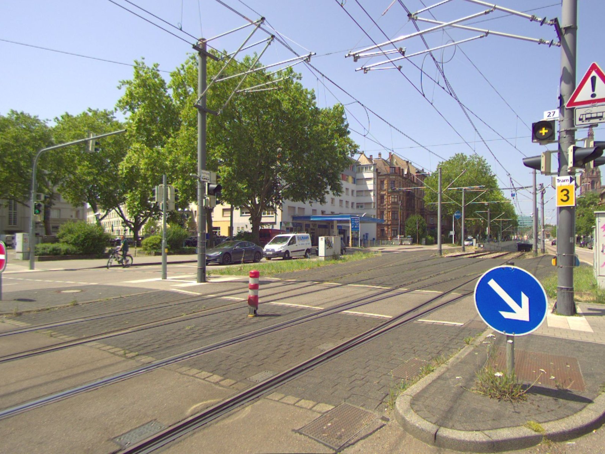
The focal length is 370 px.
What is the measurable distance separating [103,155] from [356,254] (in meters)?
50.9

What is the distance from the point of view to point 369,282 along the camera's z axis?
36.7 ft

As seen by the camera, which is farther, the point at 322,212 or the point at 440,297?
the point at 322,212

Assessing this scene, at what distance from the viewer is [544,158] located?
286 inches

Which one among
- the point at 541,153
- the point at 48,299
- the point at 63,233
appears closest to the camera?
the point at 541,153

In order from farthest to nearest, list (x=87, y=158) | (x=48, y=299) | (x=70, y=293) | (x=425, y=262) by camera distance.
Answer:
(x=87, y=158), (x=425, y=262), (x=70, y=293), (x=48, y=299)

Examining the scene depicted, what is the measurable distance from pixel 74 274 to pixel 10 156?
41.1 meters

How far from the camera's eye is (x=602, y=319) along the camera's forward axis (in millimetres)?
6539

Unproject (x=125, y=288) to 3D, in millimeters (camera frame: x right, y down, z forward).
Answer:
(-4510, 1498, 9487)

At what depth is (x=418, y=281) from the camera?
11549 mm

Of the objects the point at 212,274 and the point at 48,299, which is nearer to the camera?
the point at 48,299

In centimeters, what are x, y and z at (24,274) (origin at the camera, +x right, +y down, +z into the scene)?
(-1038, 170, 1391)

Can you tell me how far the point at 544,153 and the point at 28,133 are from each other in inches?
2166

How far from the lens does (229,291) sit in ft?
31.3

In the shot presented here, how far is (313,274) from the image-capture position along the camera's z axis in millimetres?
13280

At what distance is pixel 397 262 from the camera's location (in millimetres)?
19145

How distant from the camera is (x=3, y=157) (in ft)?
153

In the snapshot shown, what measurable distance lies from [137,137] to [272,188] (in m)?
19.6

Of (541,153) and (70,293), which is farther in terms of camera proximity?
(70,293)

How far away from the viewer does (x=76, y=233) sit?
24144 millimetres

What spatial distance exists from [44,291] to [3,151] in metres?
46.4

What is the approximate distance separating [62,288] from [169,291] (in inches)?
114

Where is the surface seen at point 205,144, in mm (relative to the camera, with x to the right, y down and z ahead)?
(-9715, -7923, 37268)
